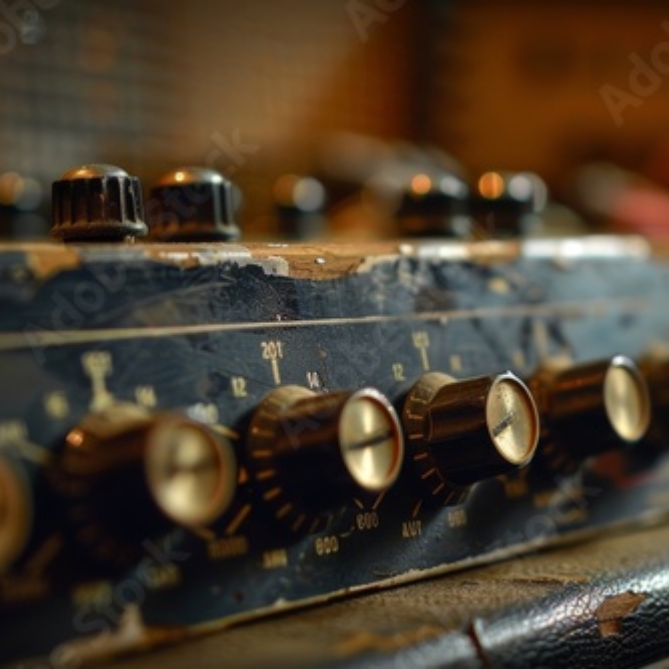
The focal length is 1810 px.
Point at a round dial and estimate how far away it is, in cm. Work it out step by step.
Location: (141, 479)
Opposite edges: (61, 493), (235, 459)
Size in pixels = √((235 - 61)² + (493 - 459)²) = 177 px
Actual size ≈ 2.6 cm
Distance from the camera = focal length × actual size / size in pixels = 1810 × 2.6 / 177 = 26.6 cm
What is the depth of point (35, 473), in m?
0.264
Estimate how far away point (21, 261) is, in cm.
27.1
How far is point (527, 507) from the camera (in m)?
0.338
